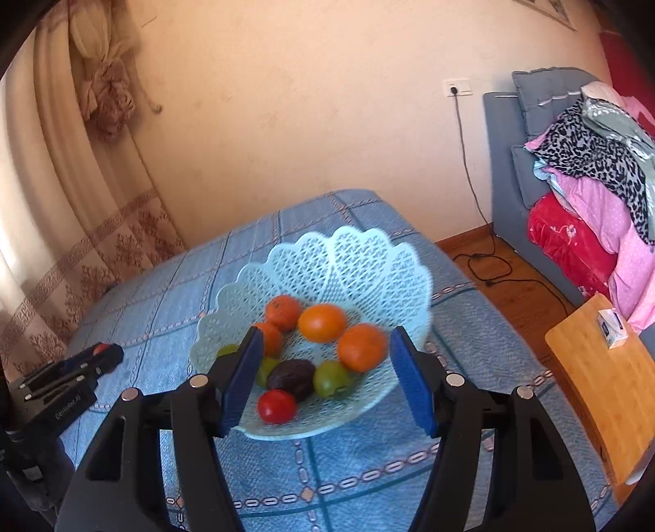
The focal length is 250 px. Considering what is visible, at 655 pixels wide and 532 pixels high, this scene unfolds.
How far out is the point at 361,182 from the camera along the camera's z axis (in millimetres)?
1120

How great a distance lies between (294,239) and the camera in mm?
403

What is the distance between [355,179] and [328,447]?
111.1 cm

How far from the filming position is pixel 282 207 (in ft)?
3.72

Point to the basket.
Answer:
(368, 262)

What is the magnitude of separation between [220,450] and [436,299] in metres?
0.25

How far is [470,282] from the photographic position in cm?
23.4

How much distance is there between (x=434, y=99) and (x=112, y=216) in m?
1.44

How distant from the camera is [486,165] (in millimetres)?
1125

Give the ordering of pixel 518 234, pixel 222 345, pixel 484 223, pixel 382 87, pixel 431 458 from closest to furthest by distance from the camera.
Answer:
pixel 431 458 → pixel 222 345 → pixel 382 87 → pixel 518 234 → pixel 484 223

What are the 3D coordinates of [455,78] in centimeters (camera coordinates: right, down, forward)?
(64.8, -94.1, 85.7)

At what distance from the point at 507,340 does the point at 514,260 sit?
1340 mm

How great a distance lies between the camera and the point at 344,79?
0.85 m

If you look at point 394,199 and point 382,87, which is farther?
point 394,199

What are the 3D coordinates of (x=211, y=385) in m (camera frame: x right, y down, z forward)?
(-0.038, 0.039, 0.072)

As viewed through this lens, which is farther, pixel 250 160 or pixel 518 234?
pixel 518 234

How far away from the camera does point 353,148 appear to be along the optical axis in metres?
1.03

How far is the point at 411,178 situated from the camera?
113.4cm
